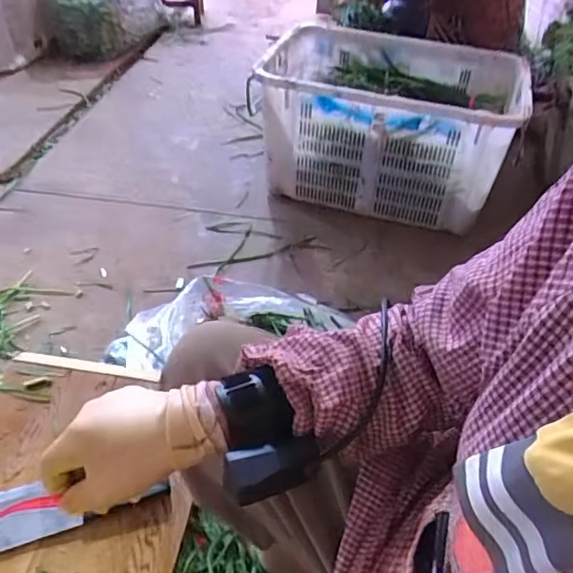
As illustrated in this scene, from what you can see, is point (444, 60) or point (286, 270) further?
point (444, 60)

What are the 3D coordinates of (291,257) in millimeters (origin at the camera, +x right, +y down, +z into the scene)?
(13, -73, 1442)

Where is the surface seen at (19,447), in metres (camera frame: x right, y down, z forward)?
(-0.326, 0.196, 0.686)

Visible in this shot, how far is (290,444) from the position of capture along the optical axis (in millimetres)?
410

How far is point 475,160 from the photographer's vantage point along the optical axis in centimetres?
135.1

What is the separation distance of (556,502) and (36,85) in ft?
8.262

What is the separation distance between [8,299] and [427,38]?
140.4 centimetres

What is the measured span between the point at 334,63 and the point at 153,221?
74.6cm

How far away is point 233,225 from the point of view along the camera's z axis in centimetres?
152.0

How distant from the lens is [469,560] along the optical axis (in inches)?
11.89

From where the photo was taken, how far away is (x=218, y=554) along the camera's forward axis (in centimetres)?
80.3

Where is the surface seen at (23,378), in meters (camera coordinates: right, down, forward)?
(-0.360, 0.126, 0.771)

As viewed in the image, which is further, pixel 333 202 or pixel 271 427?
pixel 333 202

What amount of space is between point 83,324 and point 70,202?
1.706 ft

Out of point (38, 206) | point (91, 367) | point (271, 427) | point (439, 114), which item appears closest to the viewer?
point (271, 427)

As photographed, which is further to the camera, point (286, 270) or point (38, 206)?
point (38, 206)

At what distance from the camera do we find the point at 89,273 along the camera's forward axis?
1339 mm

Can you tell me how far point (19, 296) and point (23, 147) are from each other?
82.9 centimetres

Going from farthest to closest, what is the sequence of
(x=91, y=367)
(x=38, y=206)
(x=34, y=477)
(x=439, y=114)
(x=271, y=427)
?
(x=38, y=206) → (x=439, y=114) → (x=91, y=367) → (x=34, y=477) → (x=271, y=427)

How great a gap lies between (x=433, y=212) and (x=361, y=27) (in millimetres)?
655

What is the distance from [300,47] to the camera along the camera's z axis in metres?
1.616

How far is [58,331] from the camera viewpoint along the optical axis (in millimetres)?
1188

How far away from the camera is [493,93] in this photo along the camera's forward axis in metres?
1.625
